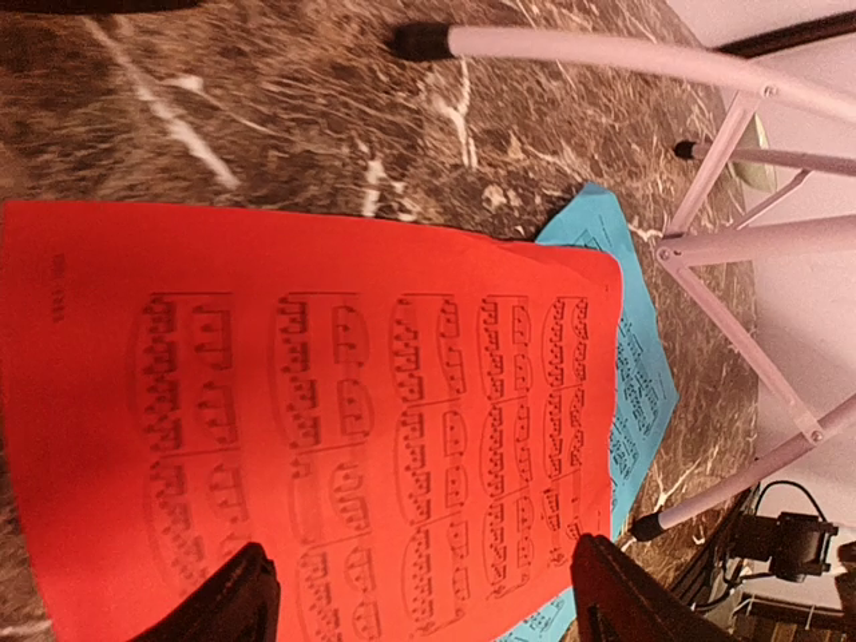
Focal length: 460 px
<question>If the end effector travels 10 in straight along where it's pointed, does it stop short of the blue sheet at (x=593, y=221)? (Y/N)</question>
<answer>N.</answer>
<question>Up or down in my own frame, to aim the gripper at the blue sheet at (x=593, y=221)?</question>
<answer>Up.</answer>
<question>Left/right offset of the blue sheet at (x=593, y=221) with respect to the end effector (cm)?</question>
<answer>Right 9.9 cm.</answer>
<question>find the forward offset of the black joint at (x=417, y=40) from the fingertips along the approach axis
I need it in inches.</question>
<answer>Around 5.5 in.</answer>
